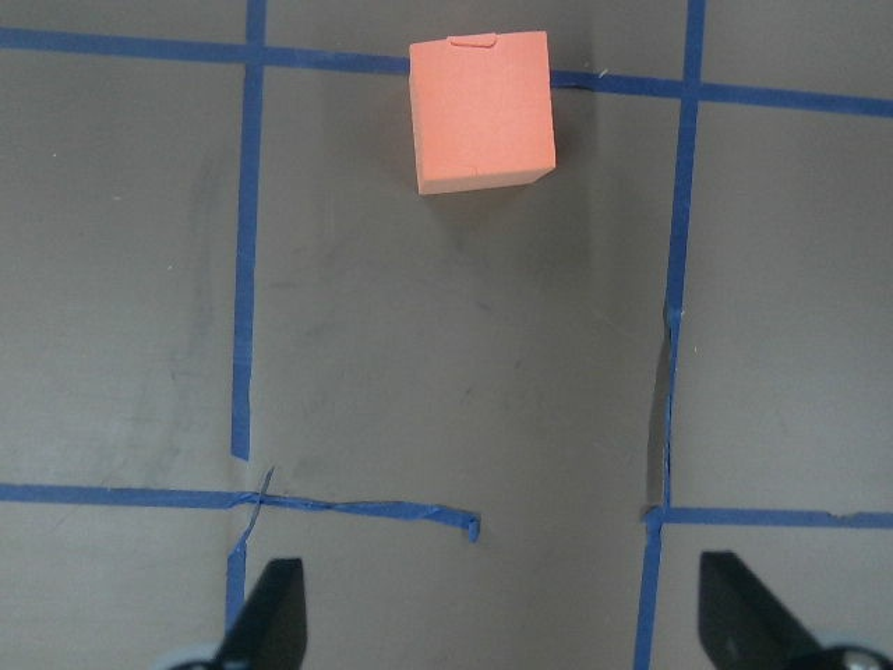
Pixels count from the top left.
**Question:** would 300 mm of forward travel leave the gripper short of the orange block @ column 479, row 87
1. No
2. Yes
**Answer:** 1

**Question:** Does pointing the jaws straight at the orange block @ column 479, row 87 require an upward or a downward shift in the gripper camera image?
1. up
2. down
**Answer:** 1

